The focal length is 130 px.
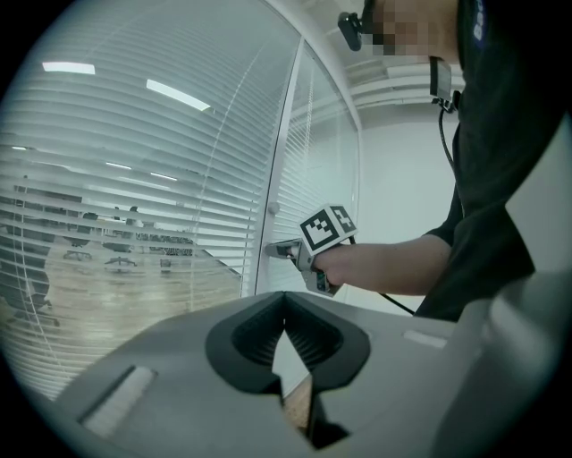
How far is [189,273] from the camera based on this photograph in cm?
21.5

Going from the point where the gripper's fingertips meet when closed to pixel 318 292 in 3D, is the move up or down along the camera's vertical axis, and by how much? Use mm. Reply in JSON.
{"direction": "down", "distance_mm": 69}

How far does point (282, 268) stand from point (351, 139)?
3.404 ft

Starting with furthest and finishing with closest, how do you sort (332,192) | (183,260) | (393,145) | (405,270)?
(393,145), (332,192), (183,260), (405,270)

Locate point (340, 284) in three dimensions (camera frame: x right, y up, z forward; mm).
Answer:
(99, -106, 225)

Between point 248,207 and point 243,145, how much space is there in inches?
5.39

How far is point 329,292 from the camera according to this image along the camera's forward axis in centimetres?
22.6

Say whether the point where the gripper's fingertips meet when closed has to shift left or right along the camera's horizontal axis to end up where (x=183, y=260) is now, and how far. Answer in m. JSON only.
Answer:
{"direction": "left", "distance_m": 0.194}

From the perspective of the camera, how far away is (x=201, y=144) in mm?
202

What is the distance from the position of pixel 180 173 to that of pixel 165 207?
6.4 centimetres

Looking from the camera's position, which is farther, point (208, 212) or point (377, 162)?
point (377, 162)

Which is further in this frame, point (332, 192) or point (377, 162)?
point (377, 162)

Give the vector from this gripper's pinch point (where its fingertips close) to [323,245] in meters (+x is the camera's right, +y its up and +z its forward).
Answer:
(0.051, 0.025, 0.093)

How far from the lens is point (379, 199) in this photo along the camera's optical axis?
89.1 cm

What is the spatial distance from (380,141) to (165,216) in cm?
146.3

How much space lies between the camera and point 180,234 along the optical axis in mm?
203

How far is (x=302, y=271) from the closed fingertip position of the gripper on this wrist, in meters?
0.148

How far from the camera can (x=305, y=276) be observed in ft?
0.831

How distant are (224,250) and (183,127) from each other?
0.811ft

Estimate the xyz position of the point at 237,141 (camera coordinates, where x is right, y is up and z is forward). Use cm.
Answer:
(-10.3, 18.1, 25.0)

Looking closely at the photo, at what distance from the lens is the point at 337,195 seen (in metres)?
0.649

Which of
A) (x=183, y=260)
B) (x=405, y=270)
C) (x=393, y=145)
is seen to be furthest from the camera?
(x=393, y=145)

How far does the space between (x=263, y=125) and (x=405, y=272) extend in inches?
16.30

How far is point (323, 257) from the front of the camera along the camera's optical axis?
8.48 inches

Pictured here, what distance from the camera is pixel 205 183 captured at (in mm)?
220

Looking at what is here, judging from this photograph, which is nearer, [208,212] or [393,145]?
[208,212]

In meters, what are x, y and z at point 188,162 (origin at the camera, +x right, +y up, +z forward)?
(-0.170, 0.112, 0.191)
